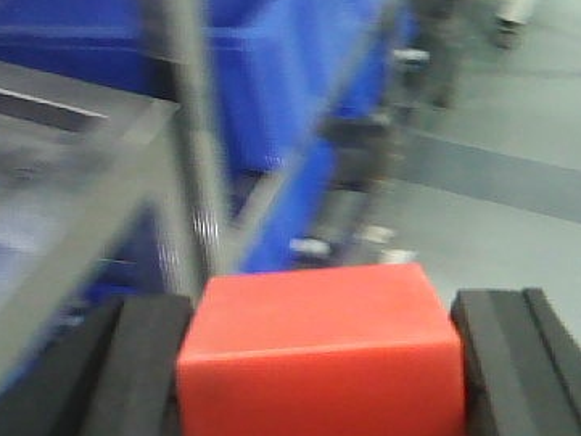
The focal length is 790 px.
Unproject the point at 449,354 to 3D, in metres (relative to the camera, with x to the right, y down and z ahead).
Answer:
(0.019, 0.016, 0.095)

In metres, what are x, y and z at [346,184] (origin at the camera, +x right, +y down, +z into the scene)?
(0.106, -0.063, 1.487)

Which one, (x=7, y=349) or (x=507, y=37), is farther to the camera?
(x=507, y=37)

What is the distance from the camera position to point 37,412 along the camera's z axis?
86 millimetres

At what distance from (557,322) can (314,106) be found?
82.9cm

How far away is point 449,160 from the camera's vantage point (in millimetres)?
1975

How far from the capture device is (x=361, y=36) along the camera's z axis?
106.2cm

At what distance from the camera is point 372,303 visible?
0.106 meters

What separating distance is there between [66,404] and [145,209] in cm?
57.2

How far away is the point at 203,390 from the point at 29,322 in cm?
43.3

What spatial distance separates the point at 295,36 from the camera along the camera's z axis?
0.833 m

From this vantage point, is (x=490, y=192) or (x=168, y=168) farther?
(x=490, y=192)

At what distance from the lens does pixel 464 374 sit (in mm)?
98

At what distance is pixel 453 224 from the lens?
1.800 meters

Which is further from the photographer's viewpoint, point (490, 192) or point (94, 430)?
point (490, 192)

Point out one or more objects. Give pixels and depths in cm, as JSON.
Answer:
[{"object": "red block", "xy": [311, 430], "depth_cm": 9.9}]

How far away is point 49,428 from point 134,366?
17mm

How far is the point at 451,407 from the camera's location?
9.7 cm
